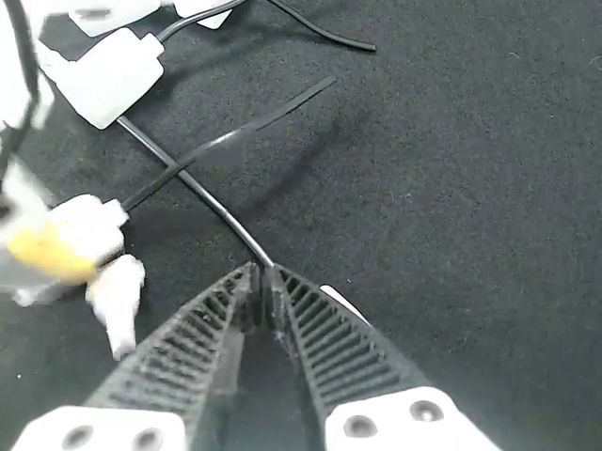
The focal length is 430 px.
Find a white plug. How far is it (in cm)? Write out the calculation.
Pixel: (103, 84)
Edges: (62, 93), (134, 33)
Size in the image = √((134 - 62)² + (93 - 33)²) = 94 px
Real size ≈ 4.9 cm
Distance from the camera = focal length · real size / size in the image = 430 · 4.9 / 94 = 22.4 cm
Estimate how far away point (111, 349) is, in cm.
19.5
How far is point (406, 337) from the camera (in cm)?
19.7
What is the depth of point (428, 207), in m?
0.219
